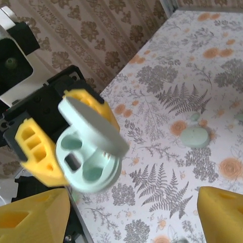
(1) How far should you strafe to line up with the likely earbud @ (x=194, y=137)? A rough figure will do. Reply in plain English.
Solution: To be in line with the likely earbud @ (x=194, y=137), the fingertips should slide 5 in right.
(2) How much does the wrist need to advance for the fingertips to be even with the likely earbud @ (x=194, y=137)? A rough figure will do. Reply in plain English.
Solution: In the pointing direction, the distance still to close between the jaws and the likely earbud @ (x=194, y=137) is 11 in.
